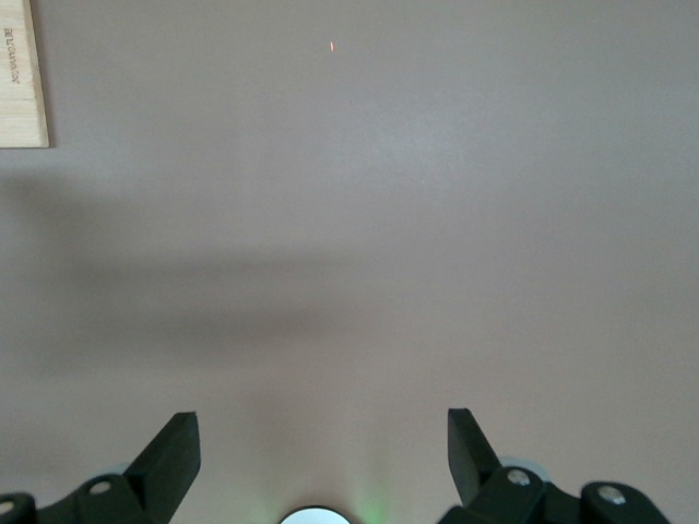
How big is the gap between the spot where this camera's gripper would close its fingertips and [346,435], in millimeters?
580

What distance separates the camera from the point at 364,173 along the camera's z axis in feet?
2.036

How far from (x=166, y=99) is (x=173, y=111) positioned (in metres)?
0.018

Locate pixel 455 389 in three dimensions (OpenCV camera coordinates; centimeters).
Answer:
(16.8, 20.4, 68.5)

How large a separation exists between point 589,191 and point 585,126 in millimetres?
95

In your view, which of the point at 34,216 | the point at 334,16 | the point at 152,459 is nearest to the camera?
the point at 152,459

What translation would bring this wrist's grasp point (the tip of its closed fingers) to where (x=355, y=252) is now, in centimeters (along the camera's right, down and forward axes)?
(1.6, -7.6, 47.9)

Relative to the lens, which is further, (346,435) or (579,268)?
(346,435)

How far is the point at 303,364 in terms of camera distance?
675 millimetres

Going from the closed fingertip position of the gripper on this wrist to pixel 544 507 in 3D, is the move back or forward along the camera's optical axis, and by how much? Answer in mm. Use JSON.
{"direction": "back", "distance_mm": 66}

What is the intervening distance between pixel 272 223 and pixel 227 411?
0.318 meters

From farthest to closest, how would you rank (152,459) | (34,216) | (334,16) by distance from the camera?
(34,216)
(334,16)
(152,459)

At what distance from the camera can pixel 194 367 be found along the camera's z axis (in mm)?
674

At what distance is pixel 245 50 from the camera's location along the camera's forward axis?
0.588 metres

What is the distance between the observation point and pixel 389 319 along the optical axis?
0.662 metres

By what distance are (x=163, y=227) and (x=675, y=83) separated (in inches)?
30.51

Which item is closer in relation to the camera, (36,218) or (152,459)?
(152,459)

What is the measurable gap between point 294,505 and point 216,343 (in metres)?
0.318

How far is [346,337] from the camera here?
0.667m

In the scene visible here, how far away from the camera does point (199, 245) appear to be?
0.638 m

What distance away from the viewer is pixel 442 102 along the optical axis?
1.978 ft

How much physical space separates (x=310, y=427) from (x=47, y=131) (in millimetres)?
598

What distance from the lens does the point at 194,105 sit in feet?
1.972

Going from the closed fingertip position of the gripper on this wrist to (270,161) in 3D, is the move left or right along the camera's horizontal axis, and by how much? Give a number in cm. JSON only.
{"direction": "left", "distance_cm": 10.9}

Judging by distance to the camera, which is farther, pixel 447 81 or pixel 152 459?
pixel 447 81

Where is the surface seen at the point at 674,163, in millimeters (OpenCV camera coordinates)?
(478, -149, 621)

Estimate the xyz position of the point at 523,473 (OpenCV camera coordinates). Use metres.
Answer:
(0.043, 0.052, 0.104)
